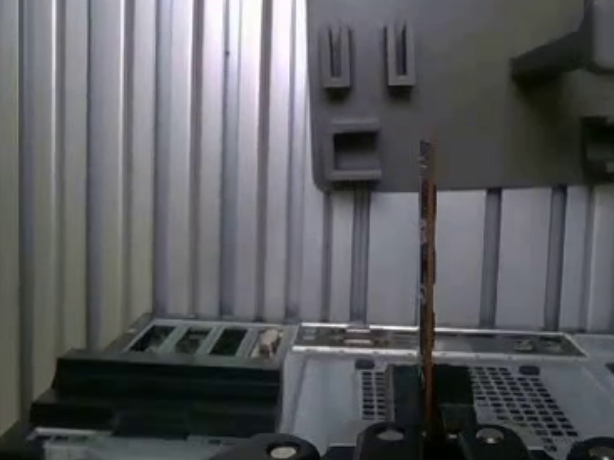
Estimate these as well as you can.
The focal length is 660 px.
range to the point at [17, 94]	39.3 centimeters.
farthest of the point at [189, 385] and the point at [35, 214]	The point at [35, 214].
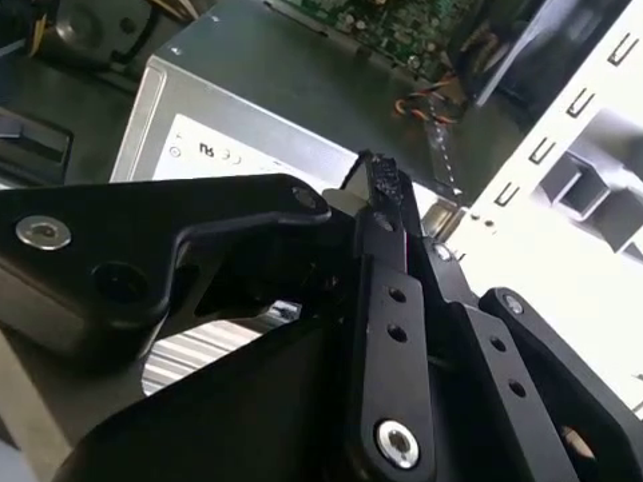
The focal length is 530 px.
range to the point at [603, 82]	17.7 centimeters.
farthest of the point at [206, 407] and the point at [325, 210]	The point at [325, 210].
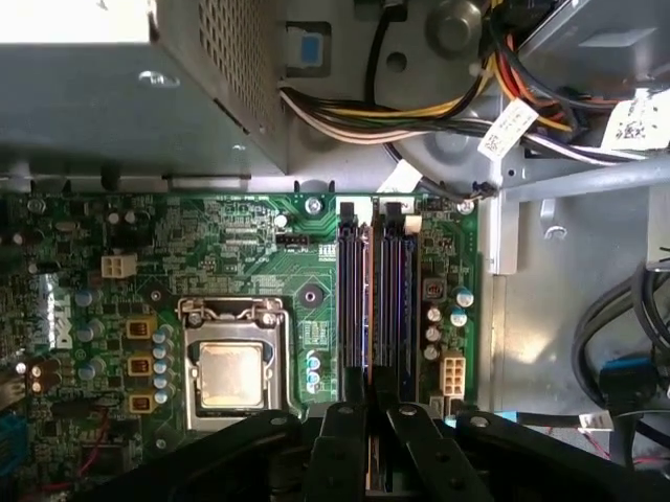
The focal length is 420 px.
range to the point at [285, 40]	19.7 centimeters.
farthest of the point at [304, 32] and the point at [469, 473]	The point at [304, 32].
